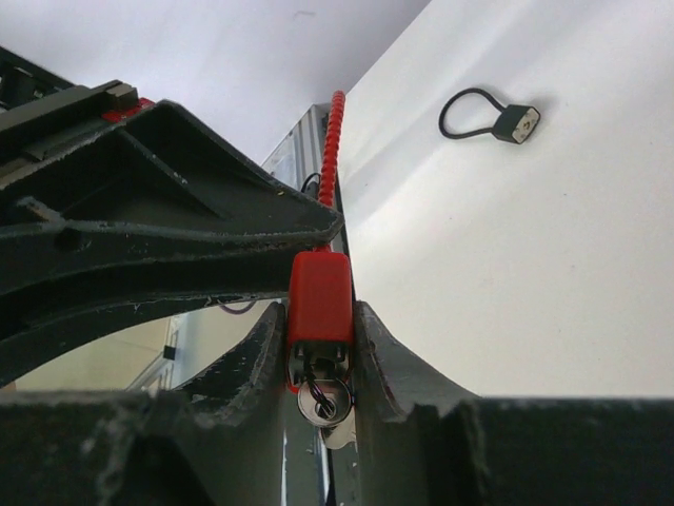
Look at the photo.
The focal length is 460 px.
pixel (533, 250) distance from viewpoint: 38.2 cm
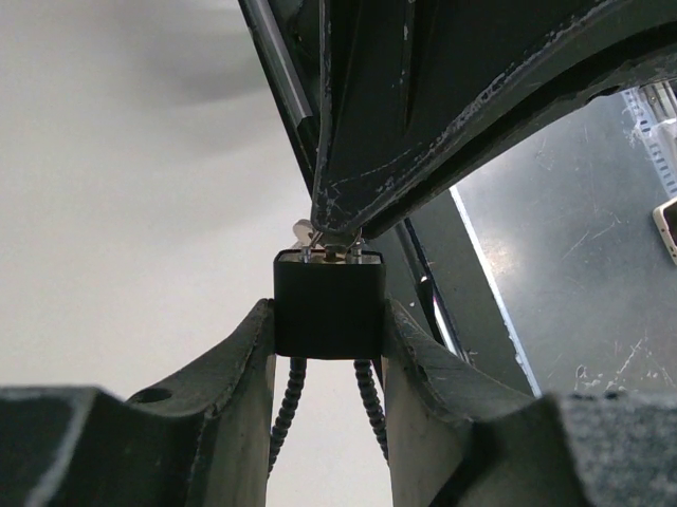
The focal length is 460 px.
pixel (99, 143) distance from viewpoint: 32.7 cm
